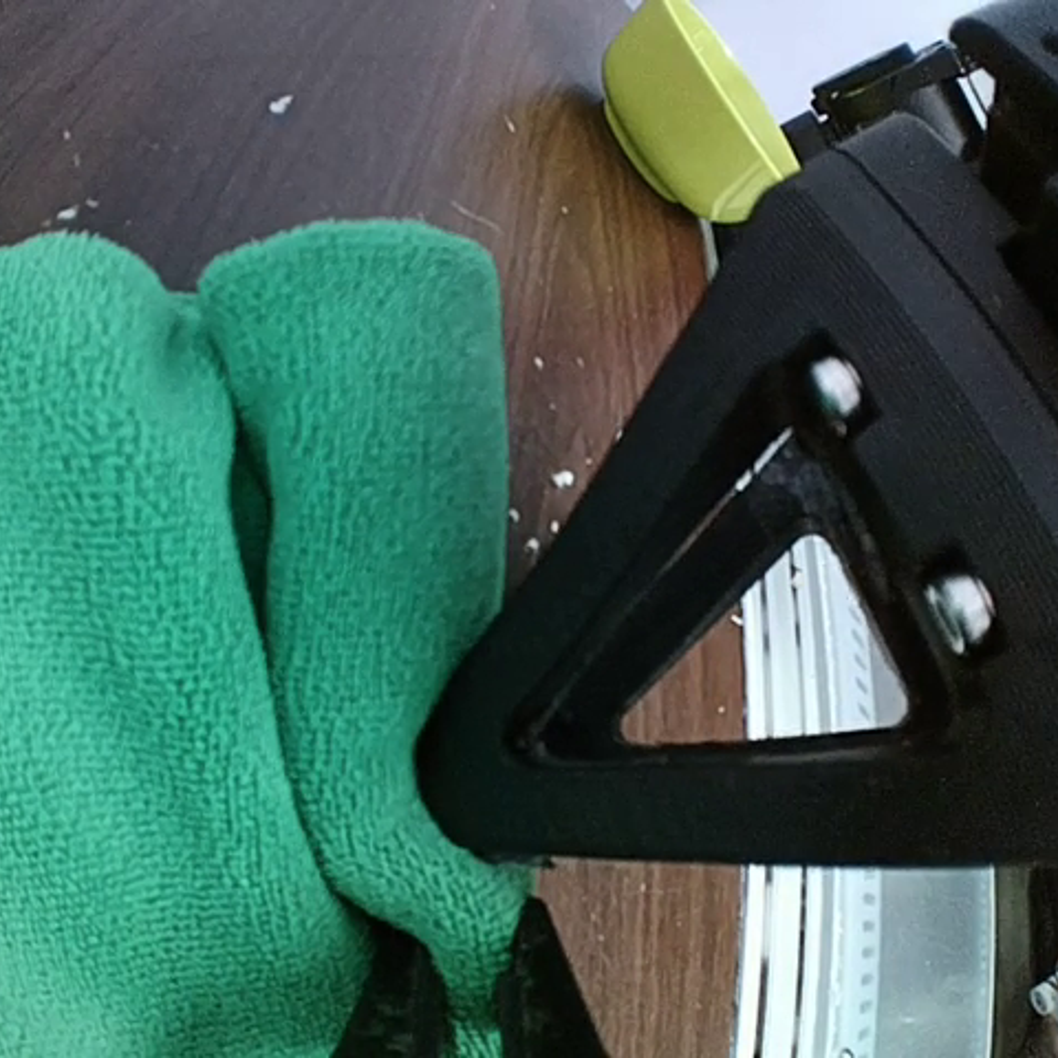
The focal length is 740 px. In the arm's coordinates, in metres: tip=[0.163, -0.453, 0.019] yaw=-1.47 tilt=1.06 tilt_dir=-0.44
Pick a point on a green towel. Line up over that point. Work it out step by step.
Green towel: pixel (3, 616)
Where the gripper would land: (405, 927)
Gap right in the picture ≈ -0.065 m
Gap up in the picture ≈ 0.030 m
Picture right, in the arm's axes = (cos(yaw), sin(yaw)) = (cos(-1.47), sin(-1.47)) = (0.101, -0.995)
Picture up, in the arm's axes = (-sin(yaw), cos(yaw)) = (0.995, 0.101)
Move = gap right × picture right + gap up × picture up = -0.065 × (0.101, -0.995) + 0.030 × (0.995, 0.101) = (0.023, 0.068) m
New position = tip + move = (0.163, -0.453) + (0.023, 0.068) = (0.186, -0.385) m
Length of the move = √(0.023² + 0.068²) = 0.072 m
Lined up already (within 0.02 m)? 0.072 ≥ 0.02, so no
